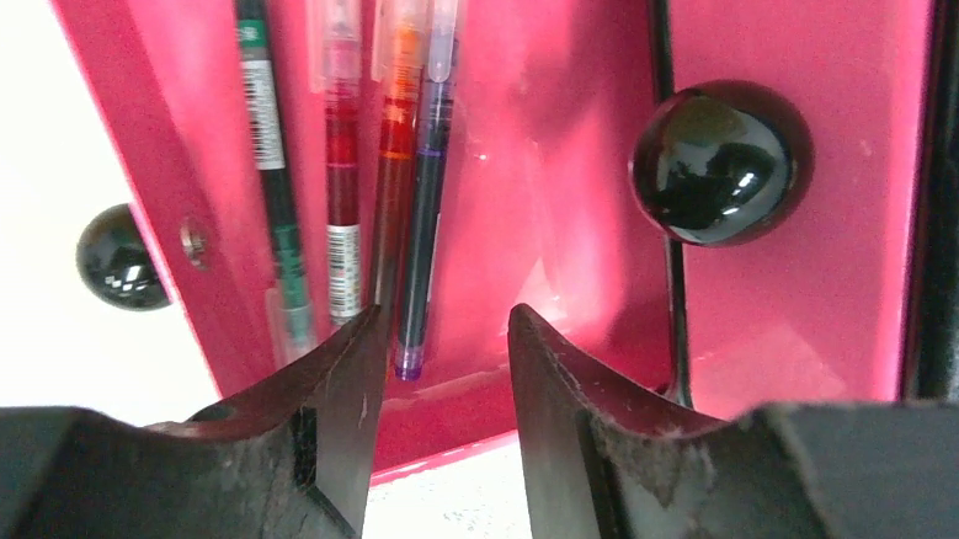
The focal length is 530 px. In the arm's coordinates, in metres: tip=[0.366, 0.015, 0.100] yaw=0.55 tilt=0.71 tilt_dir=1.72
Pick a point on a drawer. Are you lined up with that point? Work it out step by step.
Drawer: at (563, 133)
Going straight down, the gripper lands at: (424, 291)
Error right in the image ≈ 0.047 m
Error up in the image ≈ 0.050 m
Image right, in the arm's axes = (cos(yaw), sin(yaw)) = (cos(0.55), sin(0.55)) = (0.853, 0.523)
Image up, in the arm's axes = (-sin(yaw), cos(yaw)) = (-0.523, 0.853)
Move = error right * image right + error up * image up = 0.047 * (0.853, 0.523) + 0.050 * (-0.523, 0.853) = (0.014, 0.067) m
Target = tip + move = (0.366, 0.015) + (0.014, 0.067) = (0.380, 0.082) m
Distance to move = sqrt(0.014^2 + 0.067^2) = 0.068 m
Lined up (within 0.02 m)? 0.068 >= 0.02, so no
